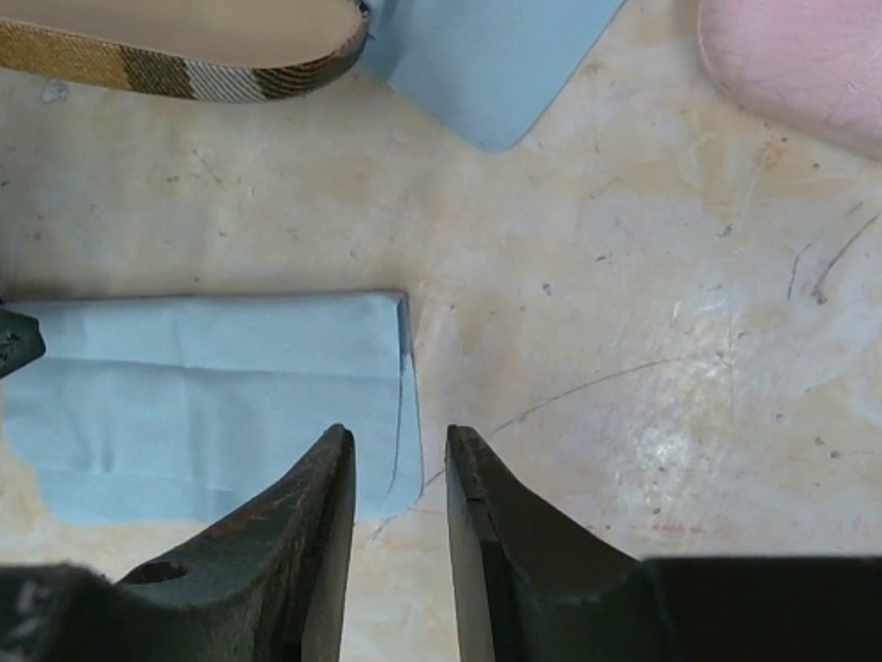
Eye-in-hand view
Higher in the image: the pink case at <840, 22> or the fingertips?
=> the pink case at <840, 22>
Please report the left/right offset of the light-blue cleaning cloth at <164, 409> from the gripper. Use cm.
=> left: 7.8cm
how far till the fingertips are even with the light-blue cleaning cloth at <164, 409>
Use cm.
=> around 4.5cm
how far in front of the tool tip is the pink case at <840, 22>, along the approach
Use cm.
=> around 6.8cm
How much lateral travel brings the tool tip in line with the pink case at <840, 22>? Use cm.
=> right: 9.5cm
